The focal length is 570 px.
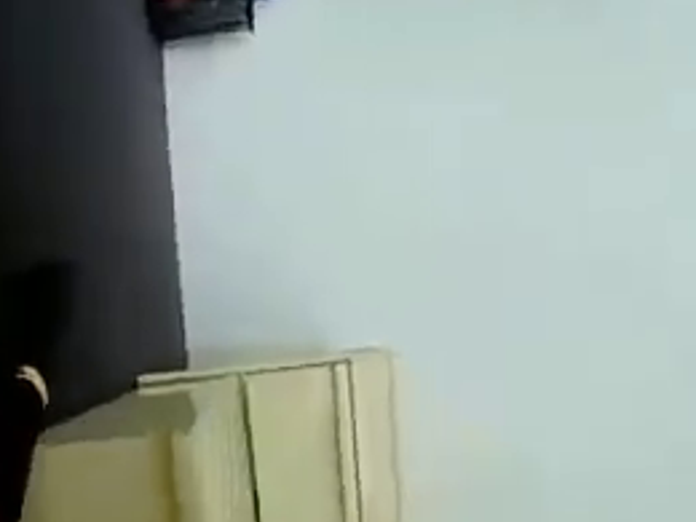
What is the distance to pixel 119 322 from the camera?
0.243m

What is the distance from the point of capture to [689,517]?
1.519ft

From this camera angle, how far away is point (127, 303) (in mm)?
260

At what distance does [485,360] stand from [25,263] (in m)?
0.378

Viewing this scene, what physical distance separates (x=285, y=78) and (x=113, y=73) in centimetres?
20.6

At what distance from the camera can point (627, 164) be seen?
1.655ft

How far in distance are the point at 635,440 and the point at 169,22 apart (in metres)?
0.545

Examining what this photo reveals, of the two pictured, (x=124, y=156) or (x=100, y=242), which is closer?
(x=100, y=242)

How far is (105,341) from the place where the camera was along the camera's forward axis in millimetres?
217

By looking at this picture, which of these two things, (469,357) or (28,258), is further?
(469,357)

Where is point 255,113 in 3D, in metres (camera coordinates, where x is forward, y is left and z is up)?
(0.457, 0.072, 0.124)

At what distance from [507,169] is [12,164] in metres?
0.415

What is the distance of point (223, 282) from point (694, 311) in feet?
1.471

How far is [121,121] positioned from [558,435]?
0.410 m

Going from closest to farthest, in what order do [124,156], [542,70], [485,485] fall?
1. [124,156]
2. [485,485]
3. [542,70]

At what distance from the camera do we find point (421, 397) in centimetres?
43.9

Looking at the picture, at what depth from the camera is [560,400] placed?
0.456 metres

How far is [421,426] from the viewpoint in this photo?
0.435 meters

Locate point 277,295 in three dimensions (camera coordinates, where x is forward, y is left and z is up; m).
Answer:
(0.437, 0.055, -0.027)

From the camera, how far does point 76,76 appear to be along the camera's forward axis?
20.8 cm

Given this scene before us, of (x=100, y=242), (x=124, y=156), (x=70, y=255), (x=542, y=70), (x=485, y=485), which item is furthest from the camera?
(x=542, y=70)

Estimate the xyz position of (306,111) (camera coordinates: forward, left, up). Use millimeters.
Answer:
(462, 31, 126)
